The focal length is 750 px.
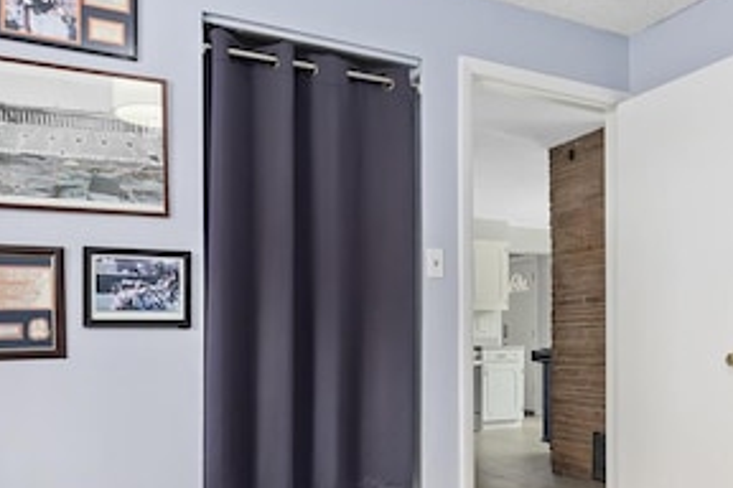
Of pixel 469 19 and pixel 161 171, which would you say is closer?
pixel 161 171

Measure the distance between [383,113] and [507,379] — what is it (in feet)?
19.8

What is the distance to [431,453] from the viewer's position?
119 inches

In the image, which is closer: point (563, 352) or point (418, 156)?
point (418, 156)

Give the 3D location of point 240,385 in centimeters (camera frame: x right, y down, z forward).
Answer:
(-44, 53, 288)

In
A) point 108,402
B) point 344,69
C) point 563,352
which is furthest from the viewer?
point 563,352

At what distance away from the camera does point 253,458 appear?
9.47 ft

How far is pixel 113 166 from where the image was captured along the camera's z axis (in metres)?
2.70

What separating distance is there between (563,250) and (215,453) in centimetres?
344

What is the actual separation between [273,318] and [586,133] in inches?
123

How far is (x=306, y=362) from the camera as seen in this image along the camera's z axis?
10.0 feet

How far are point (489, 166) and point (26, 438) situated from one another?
14.8 feet

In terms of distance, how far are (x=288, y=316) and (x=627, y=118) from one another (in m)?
1.82

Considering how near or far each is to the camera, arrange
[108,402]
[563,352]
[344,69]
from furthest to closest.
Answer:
[563,352] → [344,69] → [108,402]

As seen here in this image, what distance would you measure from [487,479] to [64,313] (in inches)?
139

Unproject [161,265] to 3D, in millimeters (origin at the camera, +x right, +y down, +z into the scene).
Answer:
(-644, 90, 2715)

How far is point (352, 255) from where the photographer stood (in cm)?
310

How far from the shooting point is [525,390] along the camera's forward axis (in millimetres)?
9393

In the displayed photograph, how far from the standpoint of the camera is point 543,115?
4.77m

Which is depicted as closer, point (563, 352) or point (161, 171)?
point (161, 171)

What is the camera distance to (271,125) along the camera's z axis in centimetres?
300

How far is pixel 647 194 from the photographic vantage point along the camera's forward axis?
3283 mm

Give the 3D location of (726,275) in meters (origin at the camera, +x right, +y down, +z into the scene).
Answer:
(1.45, 0.12, 2.79)
